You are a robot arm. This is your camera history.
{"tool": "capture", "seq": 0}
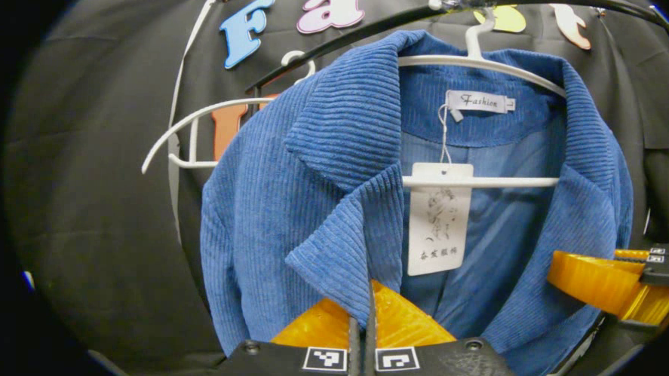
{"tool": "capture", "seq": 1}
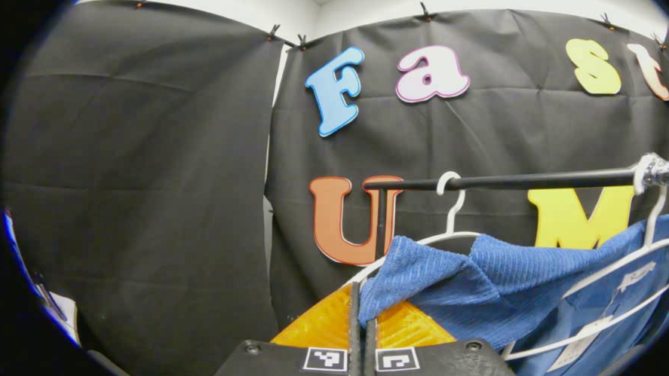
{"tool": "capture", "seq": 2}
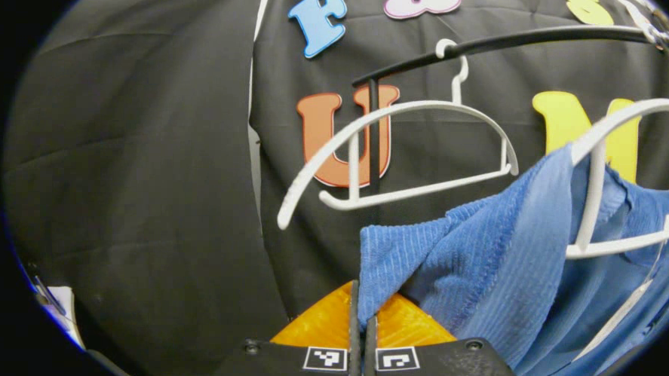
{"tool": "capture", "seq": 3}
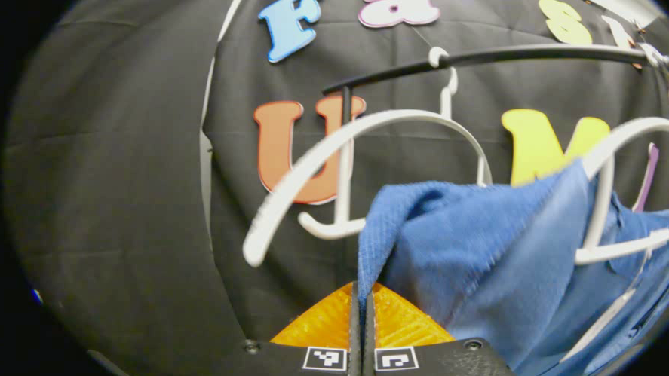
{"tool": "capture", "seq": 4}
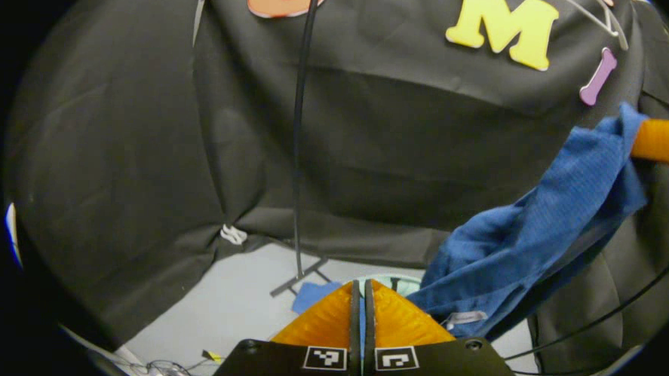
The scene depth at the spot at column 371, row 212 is 88.1 cm.
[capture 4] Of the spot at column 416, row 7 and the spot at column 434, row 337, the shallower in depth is the spot at column 434, row 337.
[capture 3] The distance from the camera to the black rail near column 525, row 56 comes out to 13.1 cm.
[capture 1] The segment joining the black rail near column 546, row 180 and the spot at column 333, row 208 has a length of 56.3 cm.
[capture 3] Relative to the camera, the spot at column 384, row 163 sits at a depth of 50.2 cm.
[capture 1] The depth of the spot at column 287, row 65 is 86.3 cm.
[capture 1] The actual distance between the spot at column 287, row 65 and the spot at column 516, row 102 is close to 84.8 cm.
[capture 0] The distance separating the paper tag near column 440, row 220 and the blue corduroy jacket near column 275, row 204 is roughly 10.3 cm.
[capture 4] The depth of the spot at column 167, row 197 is 75.8 cm.
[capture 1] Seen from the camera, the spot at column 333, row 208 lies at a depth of 68.3 cm.
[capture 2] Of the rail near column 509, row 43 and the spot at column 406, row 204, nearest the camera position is the rail near column 509, row 43.
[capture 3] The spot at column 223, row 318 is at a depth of 62.2 cm.
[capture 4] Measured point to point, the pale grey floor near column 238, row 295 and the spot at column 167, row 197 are 50.0 cm apart.
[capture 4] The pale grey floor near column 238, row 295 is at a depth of 82.3 cm.
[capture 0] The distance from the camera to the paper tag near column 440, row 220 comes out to 14.6 cm.
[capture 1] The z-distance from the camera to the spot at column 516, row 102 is 45.6 cm.
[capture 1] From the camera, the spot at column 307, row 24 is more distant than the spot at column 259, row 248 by 67.1 cm.
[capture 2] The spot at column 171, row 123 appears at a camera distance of 53.7 cm.
